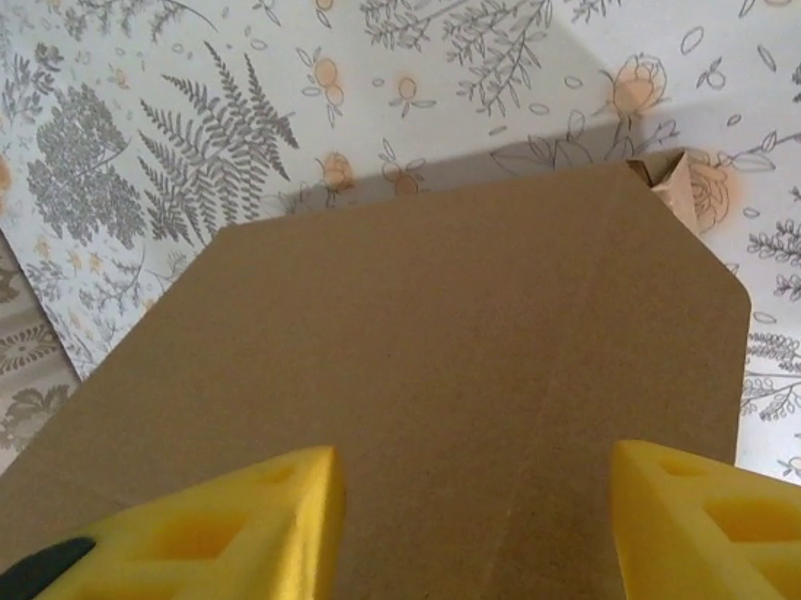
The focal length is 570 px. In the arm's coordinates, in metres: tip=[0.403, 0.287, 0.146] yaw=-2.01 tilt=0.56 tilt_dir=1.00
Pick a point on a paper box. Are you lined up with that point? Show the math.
Paper box: at (471, 340)
Going straight down, the gripper lands at: (547, 386)
Error right in the image ≈ -0.024 m
Error up in the image ≈ -0.001 m
Image right, in the arm's axes = (cos(yaw), sin(yaw)) = (cos(-2.01), sin(-2.01)) = (-0.425, -0.905)
Image up, in the arm's axes = (-sin(yaw), cos(yaw)) = (0.905, -0.425)
Move = error right · image right + error up · image up = -0.024 · (-0.425, -0.905) + (-0.001) · (0.905, -0.425) = (0.009, 0.022) m
Goal = tip + move = (0.403, 0.287) + (0.009, 0.022) = (0.412, 0.309) m
Distance to move = √(0.009² + 0.022²) = 0.024 m
Lined up (within 0.02 m)? 0.024 ≥ 0.02, so no
